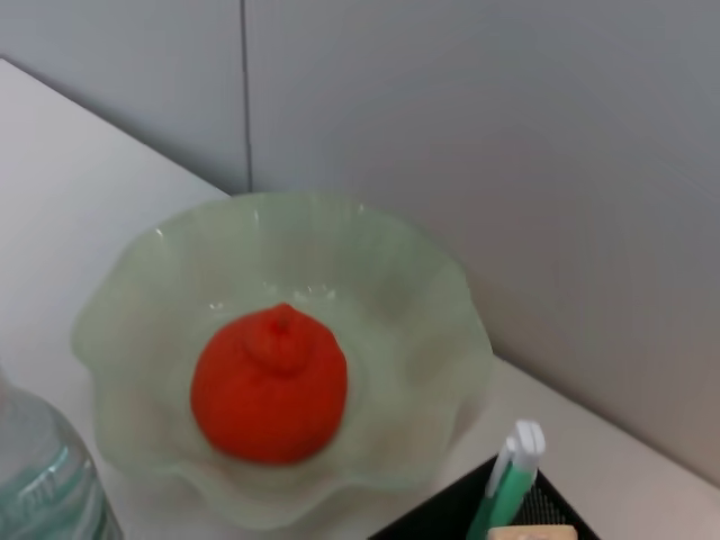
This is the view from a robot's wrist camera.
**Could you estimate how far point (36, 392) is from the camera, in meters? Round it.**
It's 0.39 m away.

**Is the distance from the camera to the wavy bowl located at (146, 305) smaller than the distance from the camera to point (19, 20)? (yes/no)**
Yes.

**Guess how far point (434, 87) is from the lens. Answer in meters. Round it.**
Maybe 0.37 m.

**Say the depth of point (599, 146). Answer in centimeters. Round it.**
It's roughly 32 cm from the lens.

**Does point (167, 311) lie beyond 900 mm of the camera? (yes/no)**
No.

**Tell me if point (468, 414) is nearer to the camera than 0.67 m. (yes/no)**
Yes.

